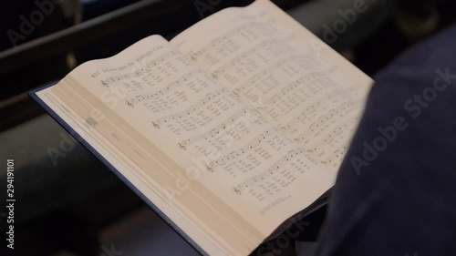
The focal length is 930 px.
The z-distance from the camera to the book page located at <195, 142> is 68.2 cm.
